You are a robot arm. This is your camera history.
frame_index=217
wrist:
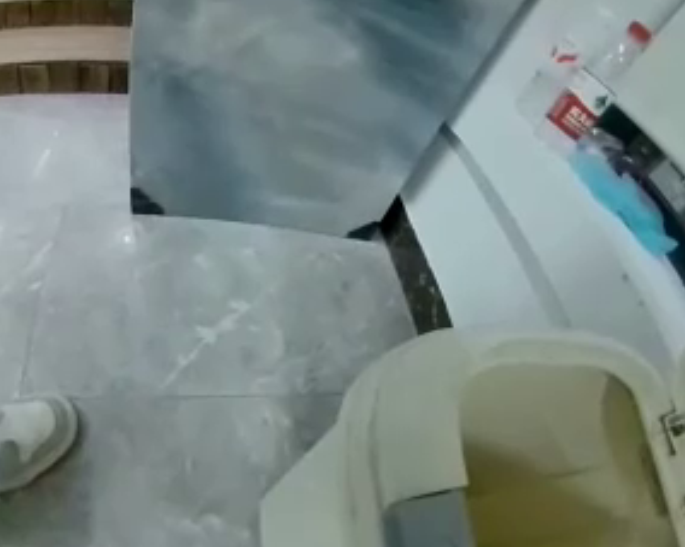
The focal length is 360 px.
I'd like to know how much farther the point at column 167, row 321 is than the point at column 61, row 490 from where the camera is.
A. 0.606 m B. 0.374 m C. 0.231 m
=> C. 0.231 m
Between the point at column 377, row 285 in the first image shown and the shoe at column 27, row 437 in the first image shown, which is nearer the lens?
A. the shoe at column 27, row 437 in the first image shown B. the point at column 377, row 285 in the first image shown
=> A. the shoe at column 27, row 437 in the first image shown
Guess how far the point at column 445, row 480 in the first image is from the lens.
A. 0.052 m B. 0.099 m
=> B. 0.099 m
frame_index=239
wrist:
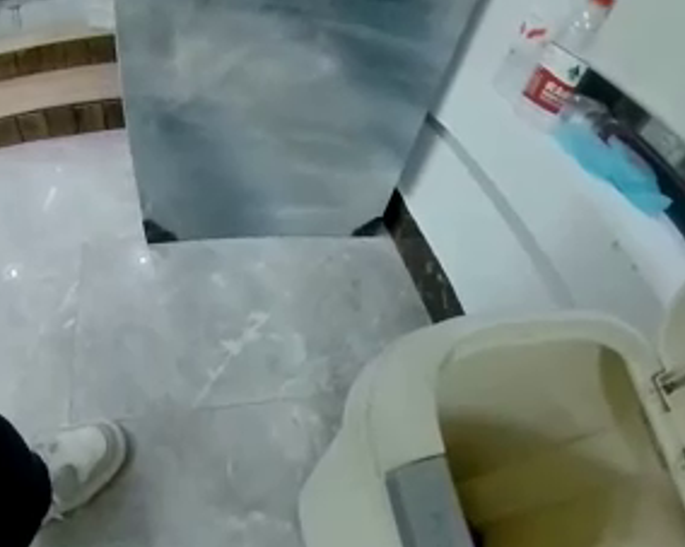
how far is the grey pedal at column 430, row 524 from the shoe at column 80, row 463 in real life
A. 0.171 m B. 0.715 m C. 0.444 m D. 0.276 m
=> C. 0.444 m
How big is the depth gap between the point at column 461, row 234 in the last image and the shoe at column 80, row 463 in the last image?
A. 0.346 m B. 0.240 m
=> A. 0.346 m
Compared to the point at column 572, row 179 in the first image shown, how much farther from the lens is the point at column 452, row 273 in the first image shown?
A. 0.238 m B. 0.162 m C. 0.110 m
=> B. 0.162 m
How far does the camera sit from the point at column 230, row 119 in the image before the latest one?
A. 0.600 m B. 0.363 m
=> A. 0.600 m
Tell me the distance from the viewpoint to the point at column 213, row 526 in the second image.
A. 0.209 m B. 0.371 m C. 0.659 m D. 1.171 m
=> B. 0.371 m
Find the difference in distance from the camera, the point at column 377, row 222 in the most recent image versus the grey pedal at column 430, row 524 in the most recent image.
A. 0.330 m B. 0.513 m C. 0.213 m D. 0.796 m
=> D. 0.796 m
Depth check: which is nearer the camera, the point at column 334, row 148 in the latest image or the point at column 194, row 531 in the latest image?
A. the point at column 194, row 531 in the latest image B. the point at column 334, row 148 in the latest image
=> A. the point at column 194, row 531 in the latest image
